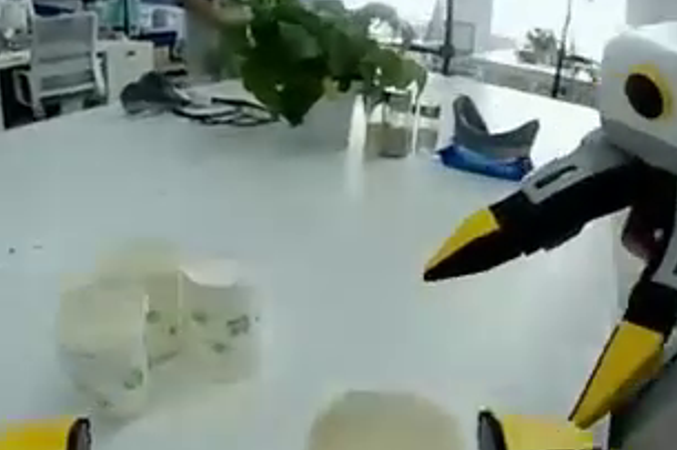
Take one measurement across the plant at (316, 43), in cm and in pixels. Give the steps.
Actual span ≈ 30.8 cm
Edge pixels: (241, 68), (398, 18)
Span in the image = √((398 − 241)² + (68 − 18)²) = 165 px
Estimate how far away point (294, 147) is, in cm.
88.7
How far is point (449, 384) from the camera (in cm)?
33.8
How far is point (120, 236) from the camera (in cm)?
54.4
